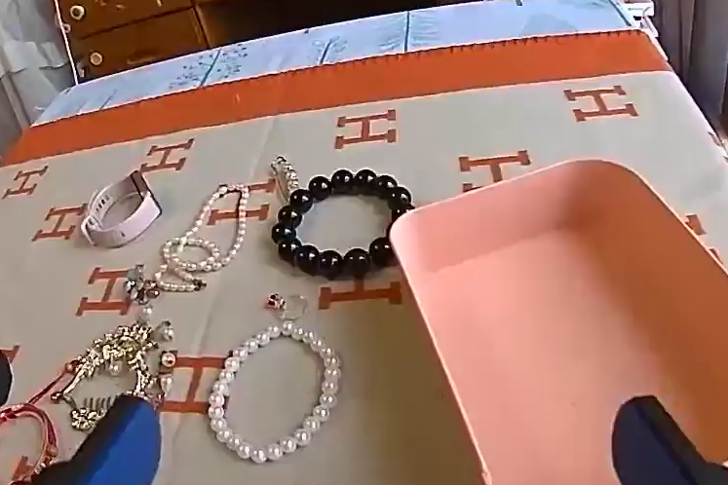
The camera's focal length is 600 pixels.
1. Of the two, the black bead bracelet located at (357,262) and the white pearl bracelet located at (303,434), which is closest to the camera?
The white pearl bracelet
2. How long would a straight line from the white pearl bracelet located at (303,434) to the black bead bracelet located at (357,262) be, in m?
Roughly 0.10 m
